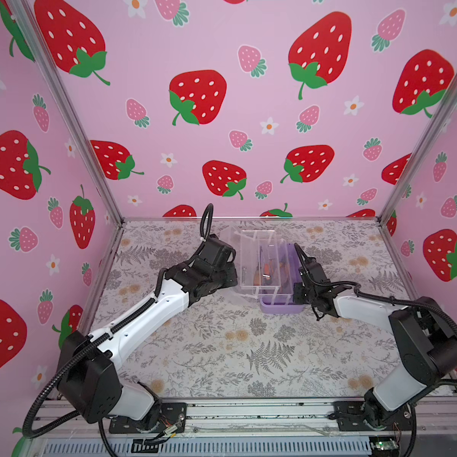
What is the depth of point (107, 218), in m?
1.195
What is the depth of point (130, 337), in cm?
45.7
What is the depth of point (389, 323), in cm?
50.3
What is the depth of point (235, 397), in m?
0.794
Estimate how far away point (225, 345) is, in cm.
88.9
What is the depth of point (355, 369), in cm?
83.8
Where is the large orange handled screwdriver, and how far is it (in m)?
(267, 280), 0.912 m
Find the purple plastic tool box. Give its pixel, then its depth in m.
(278, 259), 0.912 m
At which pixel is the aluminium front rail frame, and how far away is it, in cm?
(252, 422), 75.2 cm
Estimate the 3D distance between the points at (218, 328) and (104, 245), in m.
0.637
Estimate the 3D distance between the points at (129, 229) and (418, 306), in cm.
107.9
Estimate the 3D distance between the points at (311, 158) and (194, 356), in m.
0.813
